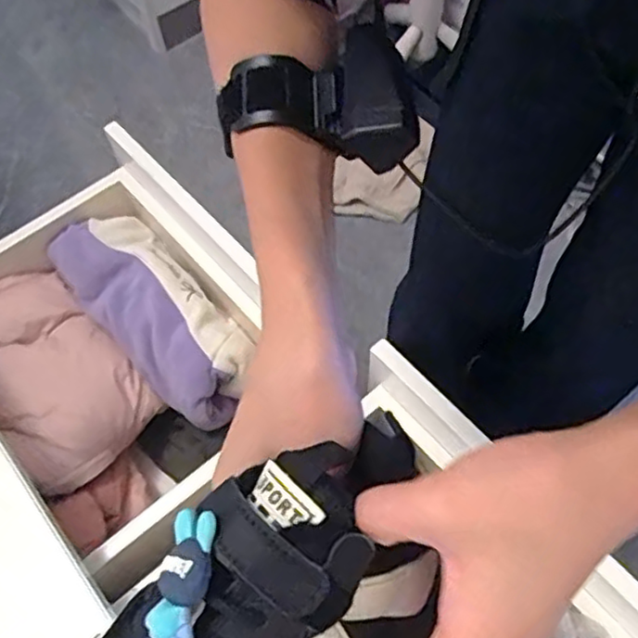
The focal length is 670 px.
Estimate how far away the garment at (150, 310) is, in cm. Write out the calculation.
Opposite edges: (66, 226), (234, 411)
Real size ≈ 33.4 cm
Apparent size = √((234 − 66)² + (411 − 226)²) = 250 px
Distance from the camera = focal length × real size ÷ apparent size = 670 × 33.4 ÷ 250 = 89.5 cm
